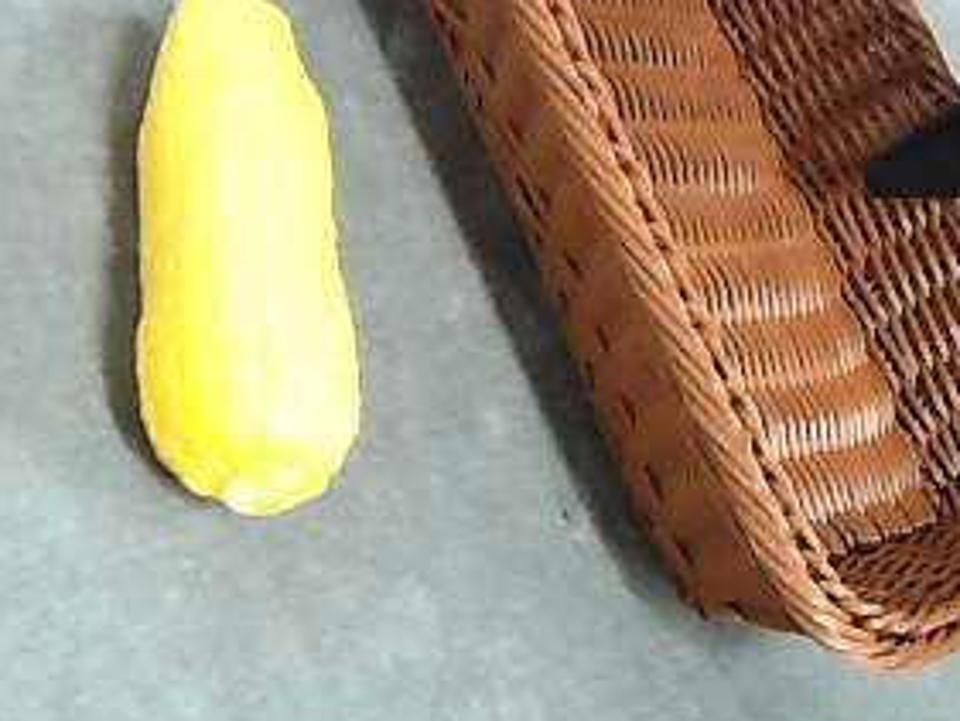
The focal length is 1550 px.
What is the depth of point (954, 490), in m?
0.504
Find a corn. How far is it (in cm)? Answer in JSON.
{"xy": [244, 244], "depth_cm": 32.7}
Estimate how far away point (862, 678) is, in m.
0.463
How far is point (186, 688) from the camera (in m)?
0.319
